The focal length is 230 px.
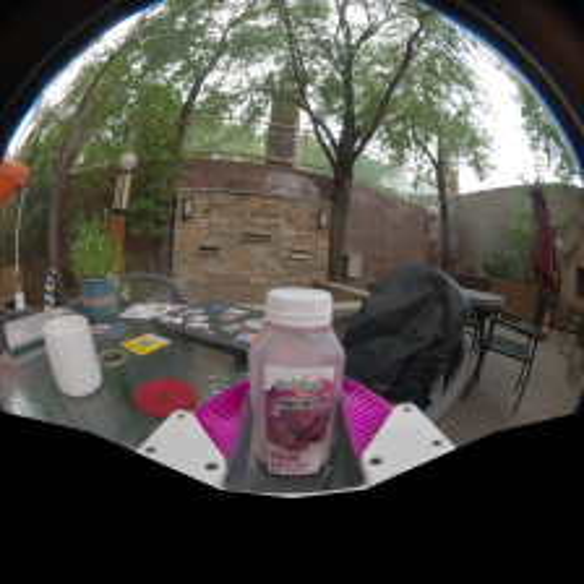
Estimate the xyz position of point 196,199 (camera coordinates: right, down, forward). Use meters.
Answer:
(-1.351, -1.276, 2.802)

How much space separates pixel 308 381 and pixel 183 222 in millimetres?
3239

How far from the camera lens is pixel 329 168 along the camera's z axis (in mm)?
3566

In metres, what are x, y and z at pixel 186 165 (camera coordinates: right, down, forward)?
(-1.548, -1.810, 2.658)

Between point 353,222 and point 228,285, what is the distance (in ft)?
7.830

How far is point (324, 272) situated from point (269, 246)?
3.364 ft

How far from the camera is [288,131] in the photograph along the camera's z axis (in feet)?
10.410

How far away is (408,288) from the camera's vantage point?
0.487 m

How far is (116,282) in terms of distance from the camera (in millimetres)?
491

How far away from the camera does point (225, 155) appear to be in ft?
9.467

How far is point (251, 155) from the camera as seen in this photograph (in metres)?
3.030

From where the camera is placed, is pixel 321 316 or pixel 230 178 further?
pixel 230 178

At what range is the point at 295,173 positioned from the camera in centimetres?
335.5

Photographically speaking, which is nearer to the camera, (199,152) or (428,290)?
(428,290)

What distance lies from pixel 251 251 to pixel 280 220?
64.3cm

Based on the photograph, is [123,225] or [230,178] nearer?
[123,225]

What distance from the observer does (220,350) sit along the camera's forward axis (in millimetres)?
399

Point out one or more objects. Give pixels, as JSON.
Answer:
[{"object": "white cylindrical cup", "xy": [74, 355]}, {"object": "glass table", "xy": [105, 405]}]
